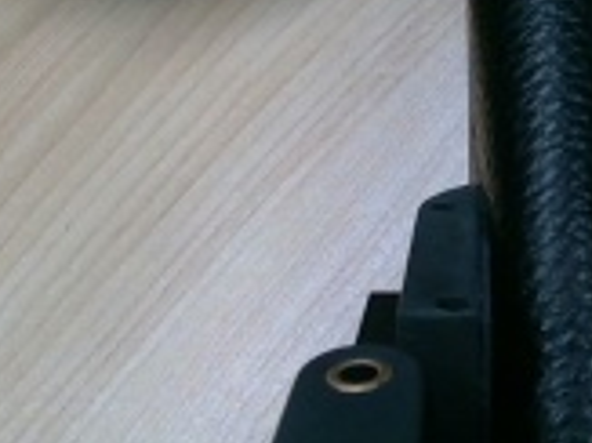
* **straight-line distance the surface at (223,197) to the surface at (176,92) (mm):** 38
* **sensor-to-surface at (437,67) distance (mm):** 203
* **nearest to cam (the surface at (546,1)|the surface at (223,197)):** surface at (546,1)
* **the surface at (19,281) distance from viewpoint (mm):** 219
* **the surface at (590,419) distance from viewpoint (mm):** 79
* **depth reading for the surface at (136,393) (mm):** 195
* **the surface at (176,92) z-depth (mm):** 228
